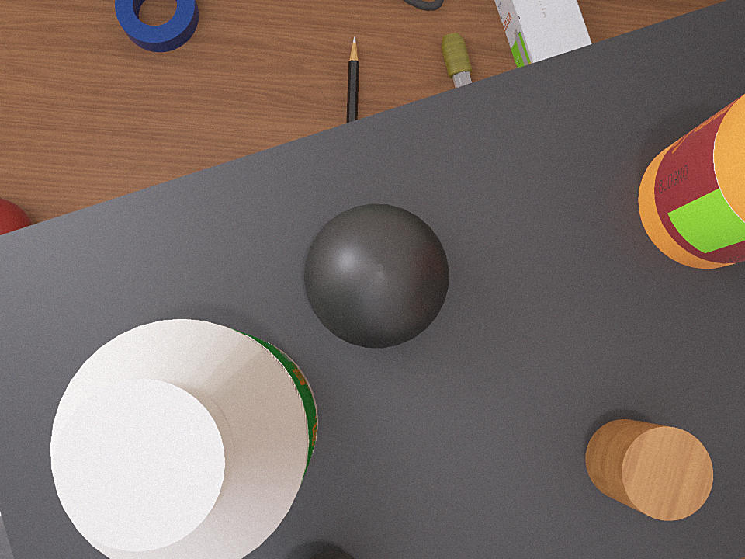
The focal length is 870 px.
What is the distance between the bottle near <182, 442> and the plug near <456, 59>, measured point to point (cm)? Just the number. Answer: 53.1
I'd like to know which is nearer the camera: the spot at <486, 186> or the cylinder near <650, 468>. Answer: cylinder near <650, 468>
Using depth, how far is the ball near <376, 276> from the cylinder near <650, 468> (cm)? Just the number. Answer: 9.2
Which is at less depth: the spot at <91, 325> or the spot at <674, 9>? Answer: spot at <91, 325>
